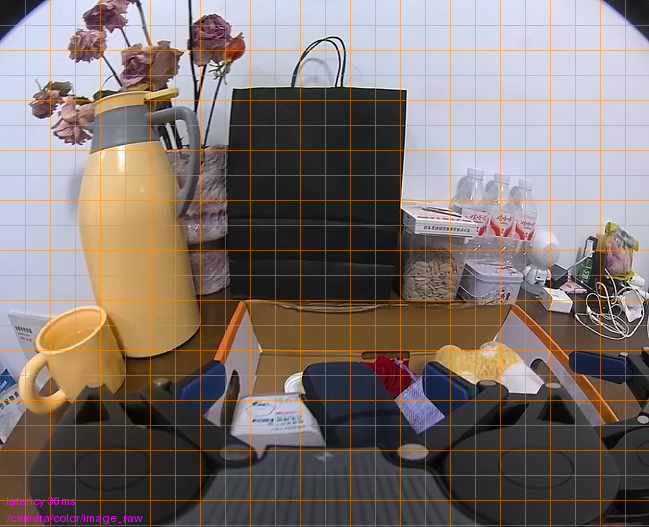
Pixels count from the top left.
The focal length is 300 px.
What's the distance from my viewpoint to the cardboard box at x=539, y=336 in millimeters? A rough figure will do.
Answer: 267
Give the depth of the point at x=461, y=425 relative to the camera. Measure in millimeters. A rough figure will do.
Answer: 68
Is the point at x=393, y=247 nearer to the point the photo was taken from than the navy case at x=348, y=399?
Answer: no
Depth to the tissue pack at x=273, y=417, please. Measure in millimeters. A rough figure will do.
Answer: 198
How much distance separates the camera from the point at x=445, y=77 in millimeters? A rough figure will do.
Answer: 410
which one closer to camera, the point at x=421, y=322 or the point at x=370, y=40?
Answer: point at x=421, y=322
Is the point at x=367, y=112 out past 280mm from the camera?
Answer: yes
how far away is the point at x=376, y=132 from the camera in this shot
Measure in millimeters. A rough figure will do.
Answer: 365
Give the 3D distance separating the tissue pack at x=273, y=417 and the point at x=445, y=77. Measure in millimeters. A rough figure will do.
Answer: 584
